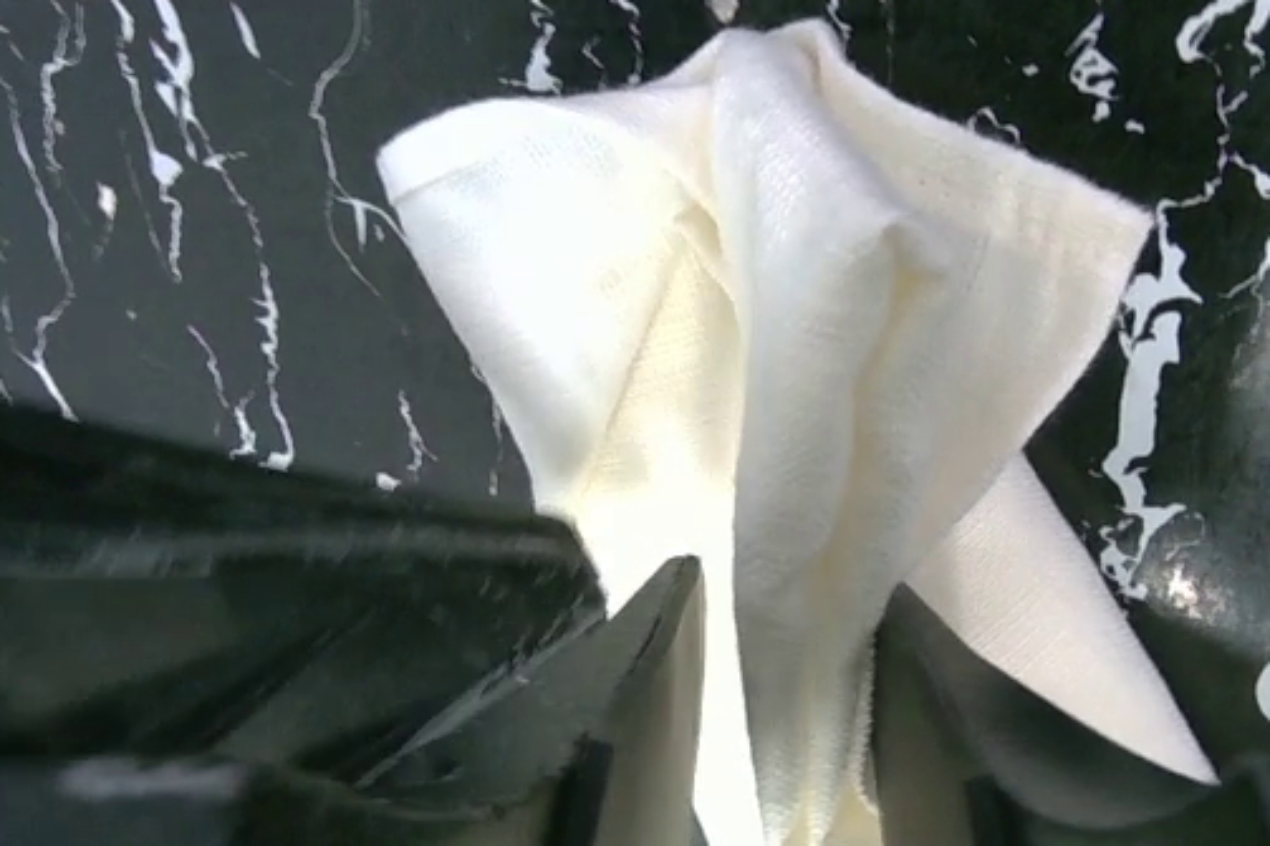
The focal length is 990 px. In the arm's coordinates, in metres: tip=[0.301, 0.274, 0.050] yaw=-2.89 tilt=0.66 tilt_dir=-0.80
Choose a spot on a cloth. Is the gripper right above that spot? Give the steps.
Cloth: pixel (771, 311)
Where the gripper would land: (773, 596)
Error right in the picture ≈ 0.004 m
Error up in the picture ≈ 0.044 m
Picture right, in the arm's axes = (cos(yaw), sin(yaw)) = (cos(-2.89), sin(-2.89)) = (-0.969, -0.249)
Picture up, in the arm's axes = (-sin(yaw), cos(yaw)) = (0.249, -0.969)
Move = error right × picture right + error up × picture up = 0.004 × (-0.969, -0.249) + 0.044 × (0.249, -0.969) = (0.007, -0.044) m
New position = tip + move = (0.301, 0.274) + (0.007, -0.044) = (0.308, 0.230) m
Distance to move = √(0.007² + (-0.044)²) = 0.045 m
Lined up (within 0.02 m)? 0.045 ≥ 0.02, so no
